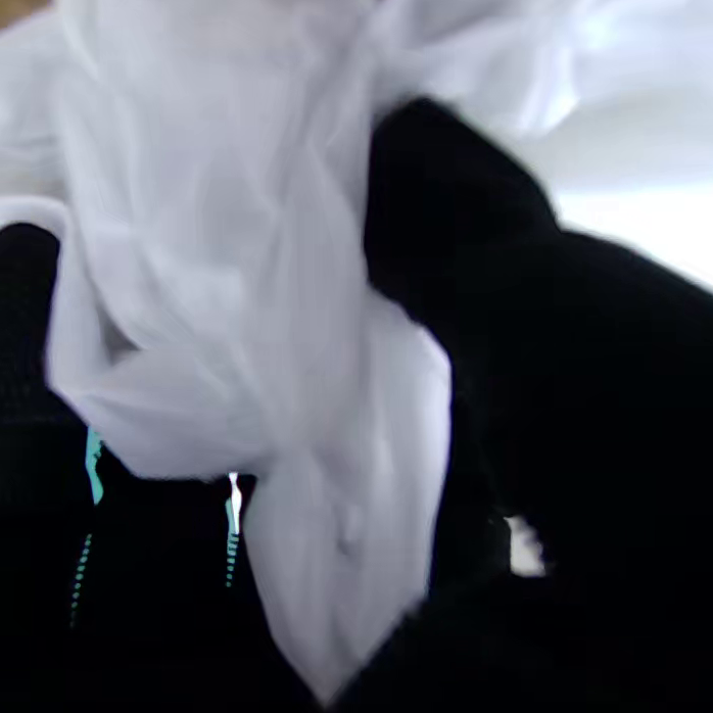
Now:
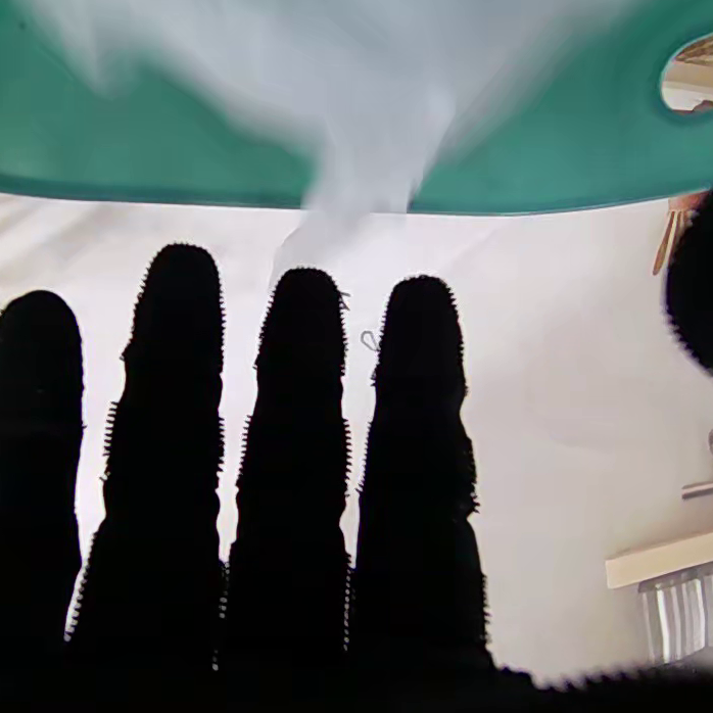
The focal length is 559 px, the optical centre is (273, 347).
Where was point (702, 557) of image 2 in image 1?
out of view
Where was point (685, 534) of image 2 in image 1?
out of view
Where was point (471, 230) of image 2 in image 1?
hidden
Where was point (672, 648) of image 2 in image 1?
out of view
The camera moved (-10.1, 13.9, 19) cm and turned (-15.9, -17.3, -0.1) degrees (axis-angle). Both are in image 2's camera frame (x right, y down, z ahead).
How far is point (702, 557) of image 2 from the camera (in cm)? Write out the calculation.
In image 1: out of view, so can't triangulate
Depth by eye ~ 55.8 cm
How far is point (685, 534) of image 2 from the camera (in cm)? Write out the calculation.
In image 1: out of view, so can't triangulate
Depth by eye ~ 55.2 cm
